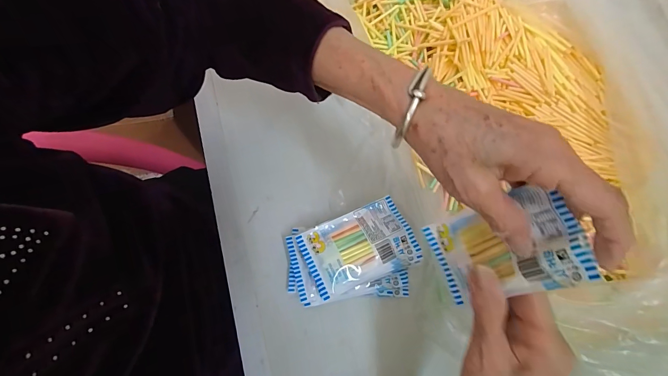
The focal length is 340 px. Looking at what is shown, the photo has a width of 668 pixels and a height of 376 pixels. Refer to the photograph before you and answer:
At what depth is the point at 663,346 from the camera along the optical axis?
0.910 ft

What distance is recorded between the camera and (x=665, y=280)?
29.7 cm

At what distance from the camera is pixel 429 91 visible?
0.193 m

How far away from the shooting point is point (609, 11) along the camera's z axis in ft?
1.241

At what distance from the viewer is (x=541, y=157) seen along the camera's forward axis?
17.1 centimetres

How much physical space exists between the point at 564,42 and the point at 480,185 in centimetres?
33.3

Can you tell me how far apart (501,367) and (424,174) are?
21.8 cm

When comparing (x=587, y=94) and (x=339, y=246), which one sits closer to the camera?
(x=339, y=246)

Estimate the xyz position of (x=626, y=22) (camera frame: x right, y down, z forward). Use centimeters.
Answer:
(32.1, -18.2, 37.2)

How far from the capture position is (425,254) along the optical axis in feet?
1.123

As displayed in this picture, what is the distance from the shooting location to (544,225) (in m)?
0.204

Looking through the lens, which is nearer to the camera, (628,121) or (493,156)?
(493,156)

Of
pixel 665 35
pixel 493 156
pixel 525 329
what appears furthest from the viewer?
pixel 665 35

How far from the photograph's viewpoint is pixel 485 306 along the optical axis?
0.686ft

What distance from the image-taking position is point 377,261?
0.317 m

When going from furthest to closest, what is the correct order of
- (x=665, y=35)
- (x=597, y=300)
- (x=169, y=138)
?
1. (x=169, y=138)
2. (x=665, y=35)
3. (x=597, y=300)

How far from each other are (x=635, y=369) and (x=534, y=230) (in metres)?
0.187

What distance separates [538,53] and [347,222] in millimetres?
296

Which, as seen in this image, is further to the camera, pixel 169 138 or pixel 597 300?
pixel 169 138

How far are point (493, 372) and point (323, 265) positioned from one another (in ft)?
0.525

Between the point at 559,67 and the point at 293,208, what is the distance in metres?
0.342

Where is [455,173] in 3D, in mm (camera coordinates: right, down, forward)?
(68, -8, 190)

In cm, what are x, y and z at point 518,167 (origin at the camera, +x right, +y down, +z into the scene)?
(9.6, -1.1, 17.7)
